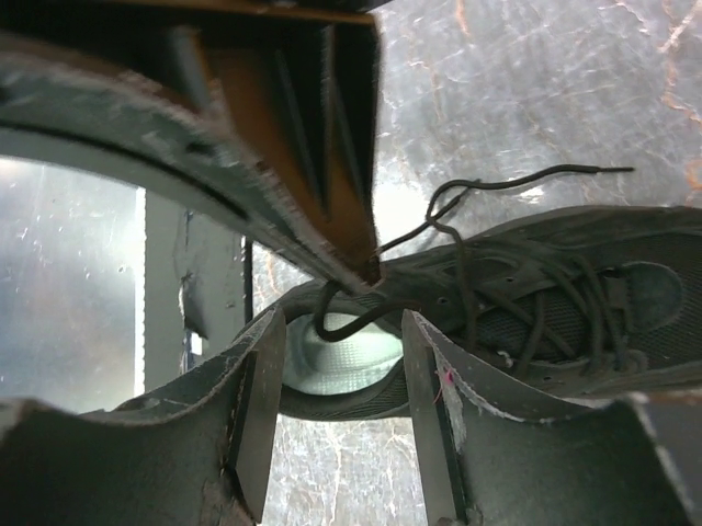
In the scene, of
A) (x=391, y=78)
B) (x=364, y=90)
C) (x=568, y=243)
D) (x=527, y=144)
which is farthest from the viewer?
(x=391, y=78)

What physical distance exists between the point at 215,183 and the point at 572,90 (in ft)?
0.831

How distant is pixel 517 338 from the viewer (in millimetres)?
170

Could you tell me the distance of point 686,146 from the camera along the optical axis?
234mm

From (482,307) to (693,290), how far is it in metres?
0.083

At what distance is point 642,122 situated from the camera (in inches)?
9.61

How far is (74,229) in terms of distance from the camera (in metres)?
0.451

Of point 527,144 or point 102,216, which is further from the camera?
point 102,216

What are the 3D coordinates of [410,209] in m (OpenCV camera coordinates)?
(0.043, -0.038, 0.299)

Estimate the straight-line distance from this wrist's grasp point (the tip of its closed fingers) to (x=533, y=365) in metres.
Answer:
0.079

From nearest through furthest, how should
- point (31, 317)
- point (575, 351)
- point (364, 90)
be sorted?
1. point (364, 90)
2. point (575, 351)
3. point (31, 317)

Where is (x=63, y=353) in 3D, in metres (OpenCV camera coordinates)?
(-0.296, 0.092, 0.440)

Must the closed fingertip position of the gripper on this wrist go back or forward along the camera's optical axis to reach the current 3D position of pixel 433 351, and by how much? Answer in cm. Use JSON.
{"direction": "back", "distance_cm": 4.2}

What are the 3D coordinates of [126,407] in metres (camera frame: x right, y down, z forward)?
(-0.039, 0.025, 0.074)

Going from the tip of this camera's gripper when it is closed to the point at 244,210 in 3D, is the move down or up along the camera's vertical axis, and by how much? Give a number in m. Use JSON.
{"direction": "up", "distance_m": 0.034}

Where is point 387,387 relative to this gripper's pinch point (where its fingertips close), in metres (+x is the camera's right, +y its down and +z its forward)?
(0.019, 0.035, 0.045)

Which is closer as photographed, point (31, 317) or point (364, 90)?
point (364, 90)

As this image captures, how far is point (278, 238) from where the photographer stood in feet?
0.379

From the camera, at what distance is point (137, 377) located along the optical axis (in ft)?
1.283

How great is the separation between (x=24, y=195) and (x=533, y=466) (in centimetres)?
61.0

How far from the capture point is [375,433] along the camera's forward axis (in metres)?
0.294

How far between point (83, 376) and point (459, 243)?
39.6 cm

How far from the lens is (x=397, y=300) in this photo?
7.54 inches

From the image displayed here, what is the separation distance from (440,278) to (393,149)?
0.144m

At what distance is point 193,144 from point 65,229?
47.2 cm

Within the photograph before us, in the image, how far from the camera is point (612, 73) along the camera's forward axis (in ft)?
0.829

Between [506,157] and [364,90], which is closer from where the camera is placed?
[364,90]
